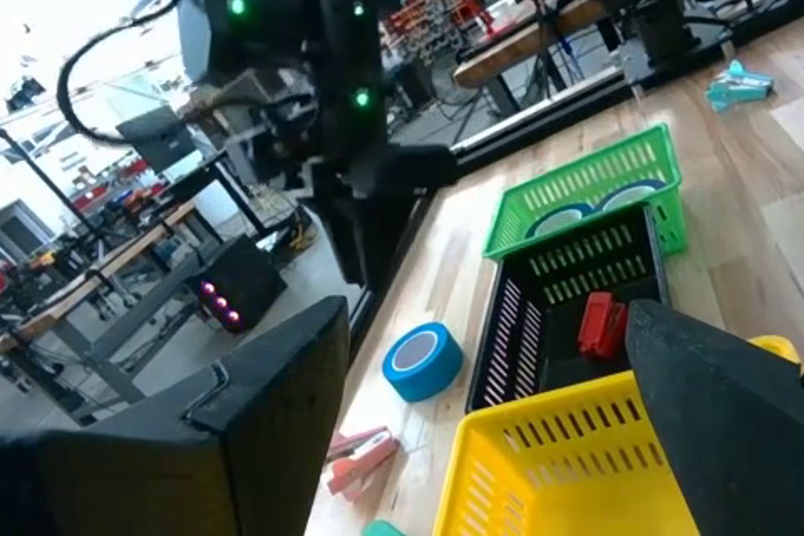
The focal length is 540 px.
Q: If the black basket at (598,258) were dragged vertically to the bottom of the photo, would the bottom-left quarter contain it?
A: no
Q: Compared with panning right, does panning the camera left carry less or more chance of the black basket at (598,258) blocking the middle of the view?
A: less
